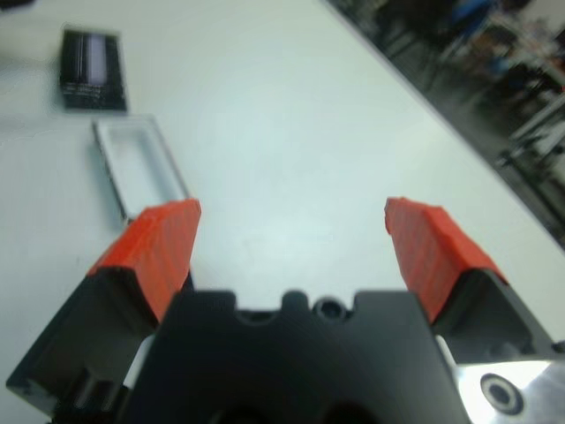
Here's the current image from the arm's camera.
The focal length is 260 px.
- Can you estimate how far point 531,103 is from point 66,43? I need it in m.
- Somewhere around 3.431 metres.
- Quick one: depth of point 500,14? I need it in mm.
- Estimated at 2110 millimetres.
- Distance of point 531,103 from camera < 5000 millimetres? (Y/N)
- Y
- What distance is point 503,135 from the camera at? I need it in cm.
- Maybe 261.4 centimetres.
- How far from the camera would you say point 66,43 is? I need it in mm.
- The depth is 236 millimetres.
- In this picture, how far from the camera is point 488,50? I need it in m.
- Point 488,50 sits about 2.393 metres away.
